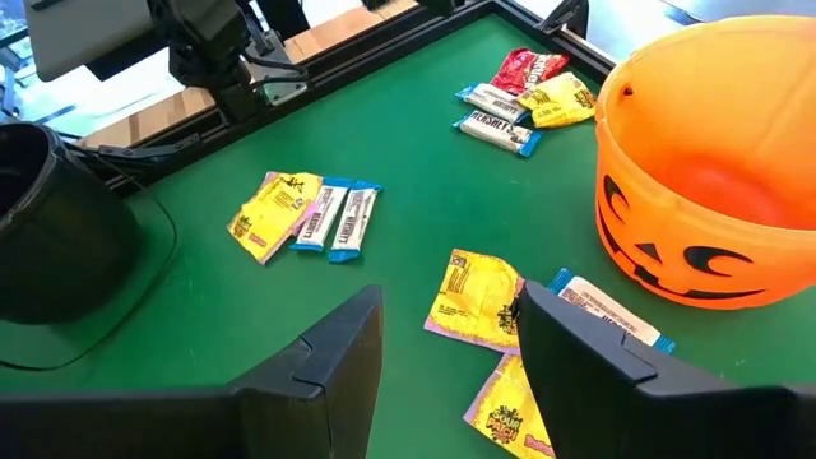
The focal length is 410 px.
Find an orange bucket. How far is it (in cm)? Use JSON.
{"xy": [706, 114], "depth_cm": 31.8}
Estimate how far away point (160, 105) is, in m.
0.625
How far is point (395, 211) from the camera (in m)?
0.416
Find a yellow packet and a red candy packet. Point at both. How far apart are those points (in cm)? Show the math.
Yellow packet: pixel (502, 415), depth ≈ 28.4 cm
Red candy packet: pixel (528, 68), depth ≈ 47.6 cm
Difference in the image plane ≈ 32.2 cm
Depth difference = 47.6 - 28.4 = 19.2 cm
Straight-line distance = √(difference in the image plane² + depth difference²) = √(32.2² + 19.2²) = 37.5 cm
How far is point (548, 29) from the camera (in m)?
0.493
